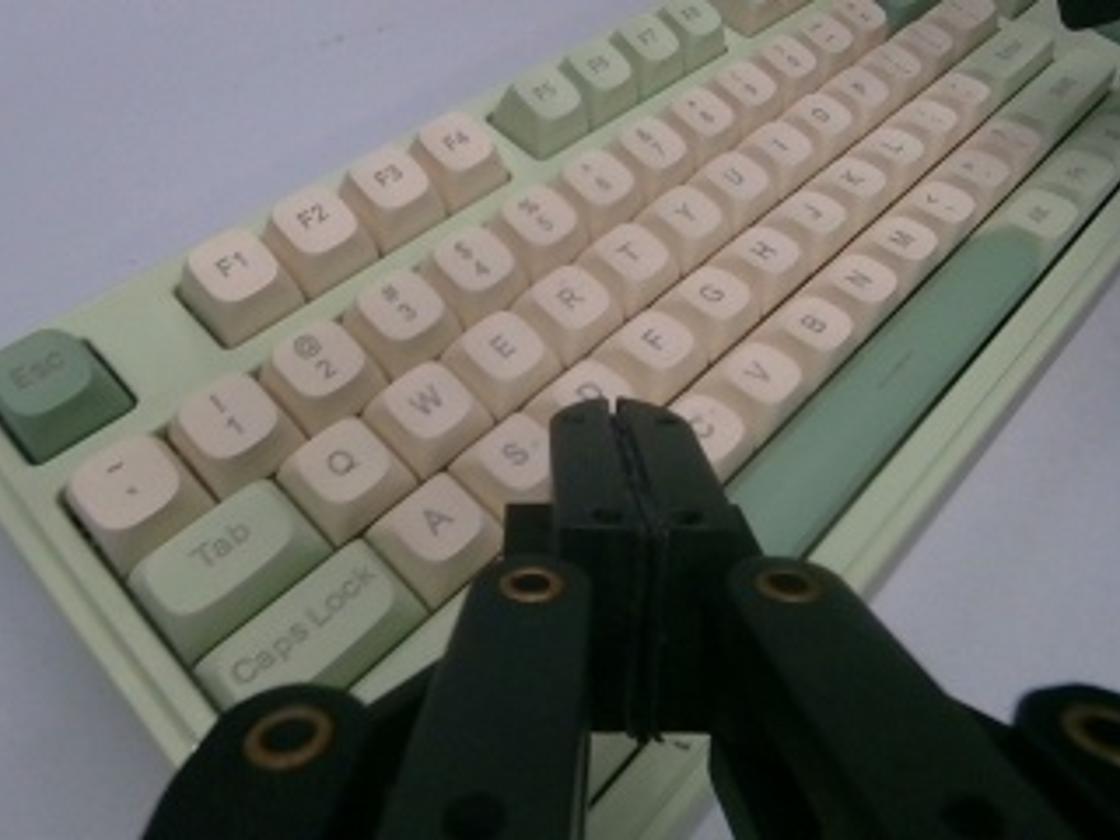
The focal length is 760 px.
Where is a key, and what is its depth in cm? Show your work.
Position in the image: (435, 530)
Edge pixels: (397, 573), (476, 504)
Size in the image = √((476 - 397)² + (573 - 504)²) = 105 px
Physical size ≈ 1.7 cm
Distance = focal length · physical size / size in the image = 760 · 1.7 / 105 = 12.3 cm
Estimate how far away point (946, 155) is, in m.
0.200
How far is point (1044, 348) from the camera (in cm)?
16.9
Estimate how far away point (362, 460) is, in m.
0.131
